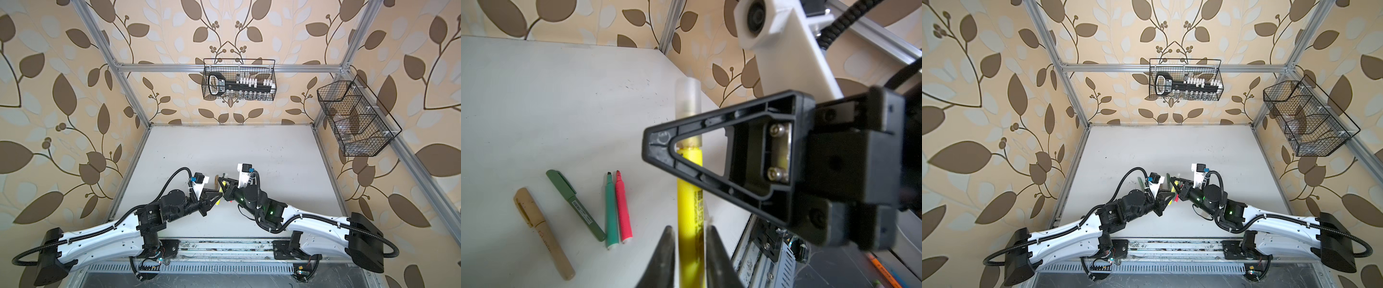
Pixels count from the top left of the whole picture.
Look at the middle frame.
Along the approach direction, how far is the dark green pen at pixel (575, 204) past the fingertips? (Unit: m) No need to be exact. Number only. 0.12
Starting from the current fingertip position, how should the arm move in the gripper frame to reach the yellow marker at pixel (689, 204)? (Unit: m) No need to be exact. left 0.00; up 0.02; forward 0.00
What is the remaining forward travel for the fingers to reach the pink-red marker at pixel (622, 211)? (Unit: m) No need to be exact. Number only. 0.13
